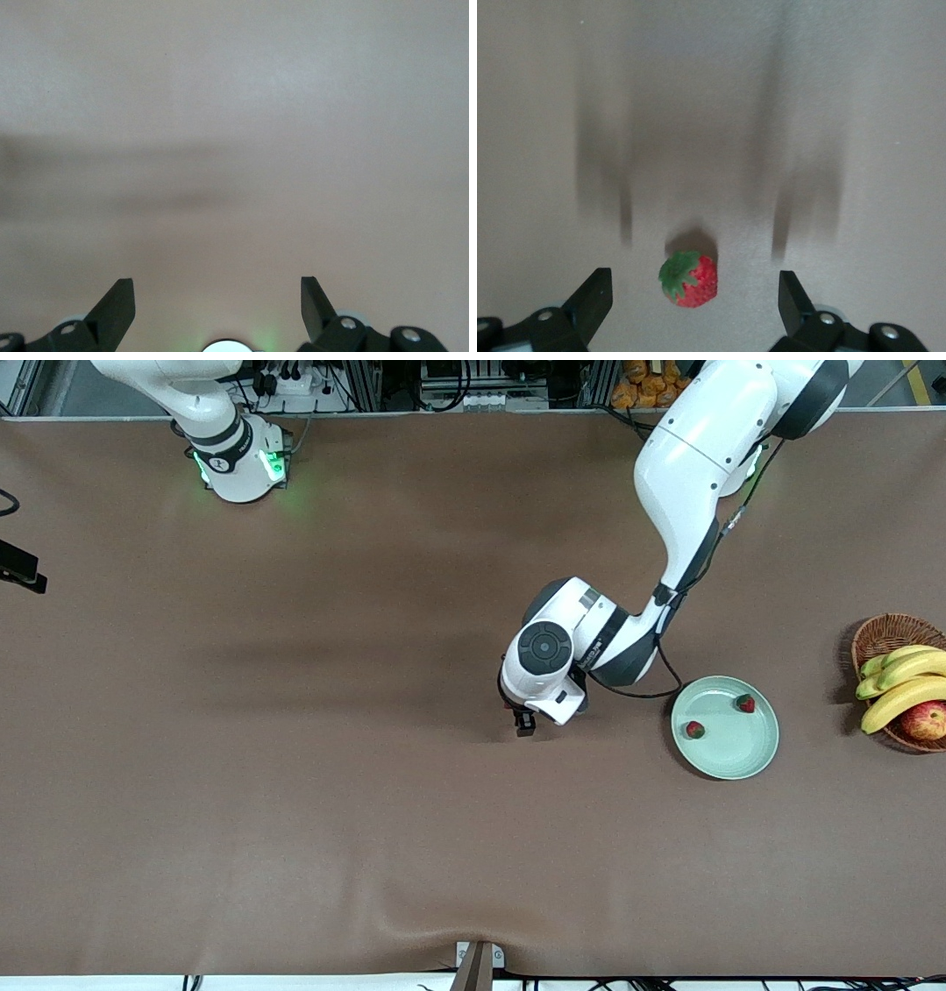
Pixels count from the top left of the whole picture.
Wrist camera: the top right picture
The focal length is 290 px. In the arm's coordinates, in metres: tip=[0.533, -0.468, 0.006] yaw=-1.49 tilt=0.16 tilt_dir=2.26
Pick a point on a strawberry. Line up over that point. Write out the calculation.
Strawberry: at (688, 278)
Spot straight below the gripper: (695, 286)
Gap right in the picture: about -0.001 m
Gap up in the picture: about 0.012 m
Picture right, in the arm's axes = (cos(yaw), sin(yaw)) = (cos(-1.49), sin(-1.49)) = (0.081, -0.997)
Picture up, in the arm's axes = (-sin(yaw), cos(yaw)) = (0.997, 0.081)
Move = gap right * picture right + gap up * picture up = -0.001 * (0.081, -0.997) + 0.012 * (0.997, 0.081) = (0.012, 0.002) m
New position = tip + move = (0.533, -0.468) + (0.012, 0.002) = (0.545, -0.466) m
Length of the move = sqrt(0.012^2 + 0.002^2) = 0.012 m
Lined up before the move (within 0.02 m)? 0.012 < 0.02, so yes
